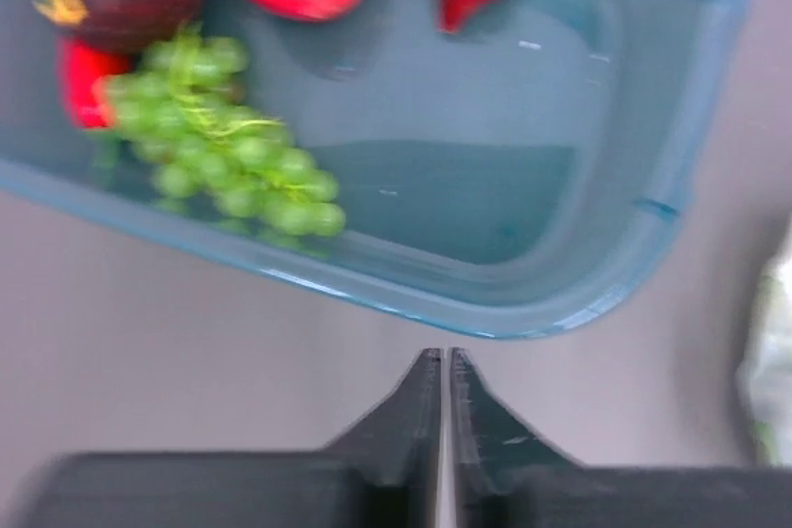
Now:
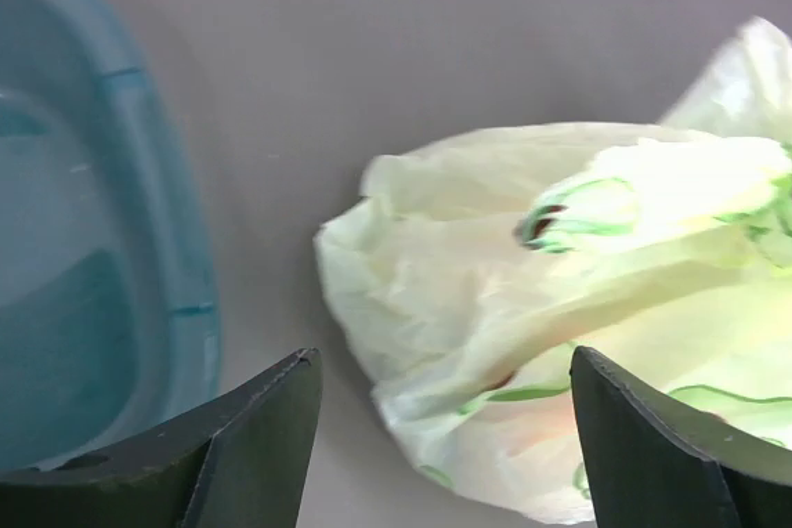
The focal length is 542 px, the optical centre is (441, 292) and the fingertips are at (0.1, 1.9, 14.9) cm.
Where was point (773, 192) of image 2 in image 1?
out of view
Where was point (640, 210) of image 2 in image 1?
out of view
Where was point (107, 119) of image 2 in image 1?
[687, 23]
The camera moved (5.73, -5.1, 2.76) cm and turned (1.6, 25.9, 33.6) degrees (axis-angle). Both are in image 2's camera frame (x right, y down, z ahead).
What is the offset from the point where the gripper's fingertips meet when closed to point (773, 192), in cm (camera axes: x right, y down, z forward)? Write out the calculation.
In image 1: out of view, so can't triangulate
Estimated depth ≈ 20.0 cm
Right of the camera = (x − centre x) × depth / focal length = (773 − 441) × 20.0 / 542 = 12.3 cm
Down from the camera = (y − centre y) × depth / focal length = (192 − 292) × 20.0 / 542 = -3.7 cm
Offset = (right, down, depth) − fingertips = (12.3, -3.7, 20.0) − (0.1, 1.9, 14.9) = (12.2, -5.6, 5.1) cm
Between the fingers? no
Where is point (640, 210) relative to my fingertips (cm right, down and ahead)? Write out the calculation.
In image 1: out of view, so can't triangulate
Estimated depth ≈ 19.3 cm
Right of the camera = (x − centre x) × depth / focal length = (640 − 441) × 19.3 / 542 = 7.1 cm
Down from the camera = (y − centre y) × depth / focal length = (210 − 292) × 19.3 / 542 = -2.9 cm
Offset = (right, down, depth) − fingertips = (7.1, -2.9, 19.3) − (0.1, 1.9, 14.9) = (7.0, -4.8, 4.4) cm
Between the fingers? no
